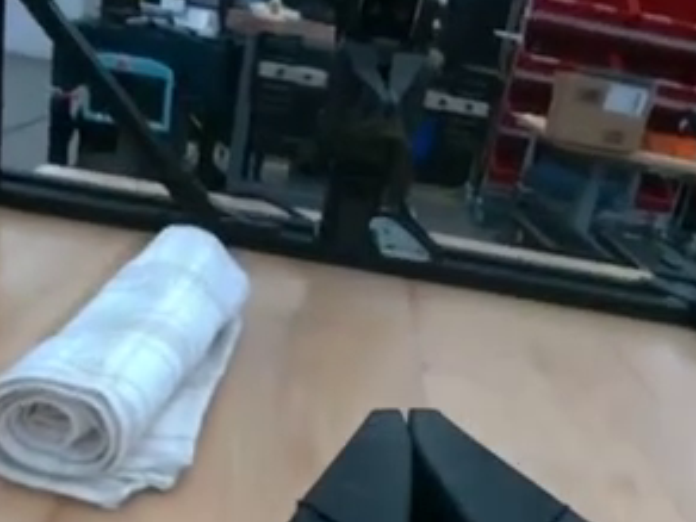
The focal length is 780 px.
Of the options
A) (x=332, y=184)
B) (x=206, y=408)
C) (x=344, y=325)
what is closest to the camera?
(x=206, y=408)

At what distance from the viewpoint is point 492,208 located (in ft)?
11.925

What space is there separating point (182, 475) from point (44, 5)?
0.488 m

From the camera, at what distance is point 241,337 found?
561 millimetres

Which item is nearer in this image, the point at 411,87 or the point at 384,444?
the point at 384,444

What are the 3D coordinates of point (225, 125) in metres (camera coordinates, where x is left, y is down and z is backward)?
(0.441, -0.483, -2.793)

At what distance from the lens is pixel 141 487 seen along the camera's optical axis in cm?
36.8

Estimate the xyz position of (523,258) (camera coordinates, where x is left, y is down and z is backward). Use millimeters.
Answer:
(-189, -2, -847)

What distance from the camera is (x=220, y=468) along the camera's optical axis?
404mm

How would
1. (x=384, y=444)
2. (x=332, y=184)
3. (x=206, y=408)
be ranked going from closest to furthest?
(x=384, y=444)
(x=206, y=408)
(x=332, y=184)

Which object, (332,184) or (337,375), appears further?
(332,184)

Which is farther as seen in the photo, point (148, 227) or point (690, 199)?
point (690, 199)

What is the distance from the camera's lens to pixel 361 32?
1.929 feet

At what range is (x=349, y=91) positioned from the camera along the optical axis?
0.565 metres

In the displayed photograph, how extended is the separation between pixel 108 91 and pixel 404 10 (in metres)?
0.298

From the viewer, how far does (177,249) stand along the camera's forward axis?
52.3 cm

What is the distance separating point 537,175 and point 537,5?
964 millimetres

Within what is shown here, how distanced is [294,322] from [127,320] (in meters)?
0.203

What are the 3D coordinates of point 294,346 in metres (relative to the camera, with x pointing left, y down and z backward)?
(0.040, 0.063, -0.564)

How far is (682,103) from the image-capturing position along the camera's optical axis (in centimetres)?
365.4

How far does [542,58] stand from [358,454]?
4.155 m

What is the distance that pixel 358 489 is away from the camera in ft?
0.255

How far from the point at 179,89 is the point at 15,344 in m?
2.304
